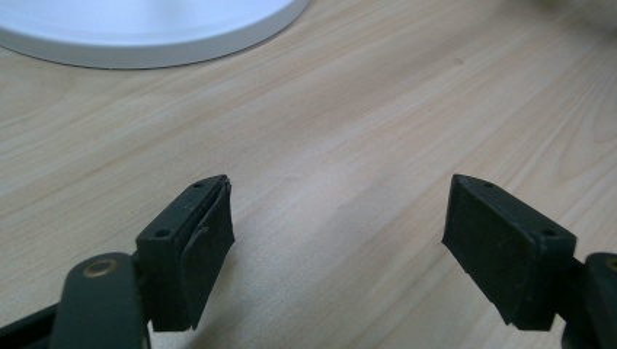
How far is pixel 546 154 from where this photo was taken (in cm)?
15.8

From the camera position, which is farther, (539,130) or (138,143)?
(539,130)

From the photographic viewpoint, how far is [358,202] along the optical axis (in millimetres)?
131

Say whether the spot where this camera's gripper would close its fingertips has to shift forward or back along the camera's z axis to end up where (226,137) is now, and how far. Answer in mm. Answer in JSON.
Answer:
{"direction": "forward", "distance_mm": 25}

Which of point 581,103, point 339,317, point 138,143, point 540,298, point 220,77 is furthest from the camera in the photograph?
point 581,103

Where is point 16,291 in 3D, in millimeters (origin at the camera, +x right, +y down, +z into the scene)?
(-92, 37, 99)

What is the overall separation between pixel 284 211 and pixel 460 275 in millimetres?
72

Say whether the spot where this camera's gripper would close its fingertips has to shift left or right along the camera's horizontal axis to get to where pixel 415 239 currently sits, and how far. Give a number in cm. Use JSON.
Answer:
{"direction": "right", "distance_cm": 3.3}

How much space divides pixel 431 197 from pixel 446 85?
0.073 m

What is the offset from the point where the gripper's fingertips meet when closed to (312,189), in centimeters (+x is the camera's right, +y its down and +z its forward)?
(-0.8, -0.1, 1.8)

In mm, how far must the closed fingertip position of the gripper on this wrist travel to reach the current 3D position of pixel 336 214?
16

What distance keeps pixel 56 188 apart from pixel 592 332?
0.520ft

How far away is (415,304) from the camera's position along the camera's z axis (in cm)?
11.3

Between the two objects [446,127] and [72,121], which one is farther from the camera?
[446,127]

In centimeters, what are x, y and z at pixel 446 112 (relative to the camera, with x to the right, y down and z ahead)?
(7.1, -3.2, 16.3)

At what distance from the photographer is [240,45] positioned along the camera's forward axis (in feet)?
0.534

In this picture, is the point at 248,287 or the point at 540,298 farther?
the point at 248,287

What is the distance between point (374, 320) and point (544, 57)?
0.657 ft

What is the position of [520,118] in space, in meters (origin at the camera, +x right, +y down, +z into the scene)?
(0.113, -0.030, 0.168)

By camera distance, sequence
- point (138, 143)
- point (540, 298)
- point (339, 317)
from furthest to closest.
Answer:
1. point (138, 143)
2. point (339, 317)
3. point (540, 298)

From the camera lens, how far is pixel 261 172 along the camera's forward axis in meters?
0.132

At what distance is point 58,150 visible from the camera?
4.91 inches

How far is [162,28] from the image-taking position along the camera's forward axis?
0.149 m

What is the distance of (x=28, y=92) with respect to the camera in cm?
13.6

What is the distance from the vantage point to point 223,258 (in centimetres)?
9.0

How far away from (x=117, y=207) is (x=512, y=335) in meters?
0.151

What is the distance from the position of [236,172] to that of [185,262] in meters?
0.067
